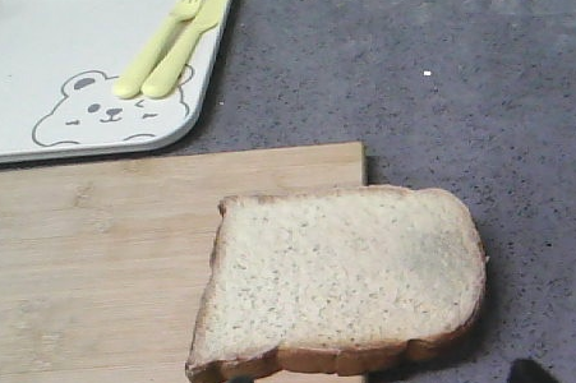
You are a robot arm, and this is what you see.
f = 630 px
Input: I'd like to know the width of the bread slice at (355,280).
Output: approximately 13.5 cm
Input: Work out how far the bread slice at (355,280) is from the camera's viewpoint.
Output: approximately 30.1 cm
